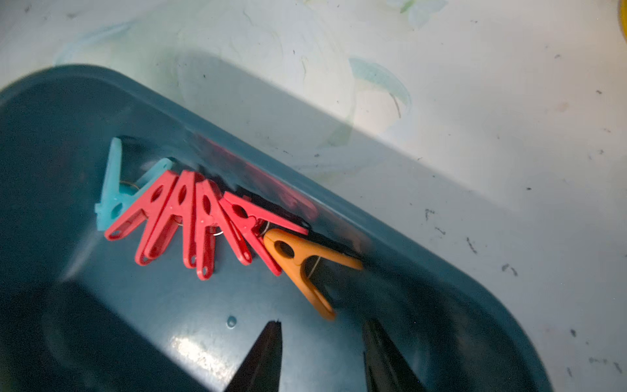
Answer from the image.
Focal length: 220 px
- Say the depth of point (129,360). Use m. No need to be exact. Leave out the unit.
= 0.13
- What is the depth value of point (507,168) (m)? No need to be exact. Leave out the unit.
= 0.15
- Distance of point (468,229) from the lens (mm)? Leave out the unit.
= 140
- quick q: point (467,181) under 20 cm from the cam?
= yes
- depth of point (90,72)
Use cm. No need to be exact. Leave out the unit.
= 10
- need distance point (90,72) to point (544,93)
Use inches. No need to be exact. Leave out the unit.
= 10
